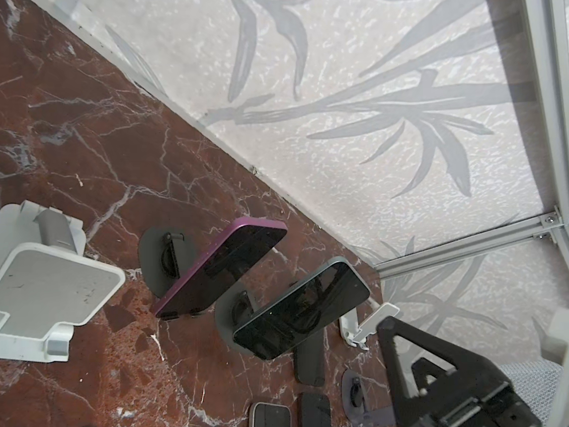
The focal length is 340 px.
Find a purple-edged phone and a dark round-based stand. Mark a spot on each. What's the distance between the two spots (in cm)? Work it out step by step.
Purple-edged phone: pixel (249, 237), depth ≈ 28.7 cm
Dark round-based stand: pixel (165, 247), depth ≈ 37.3 cm
Difference across the image ≈ 9.4 cm
Depth difference = 37.3 - 28.7 = 8.6 cm
Straight-line distance = √(difference across the image² + depth difference²) = √(9.4² + 8.6²) = 12.7 cm
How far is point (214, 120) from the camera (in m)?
0.512
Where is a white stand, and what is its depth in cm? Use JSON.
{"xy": [42, 289], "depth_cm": 21.4}
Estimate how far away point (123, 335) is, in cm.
31.6
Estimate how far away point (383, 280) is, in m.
0.895
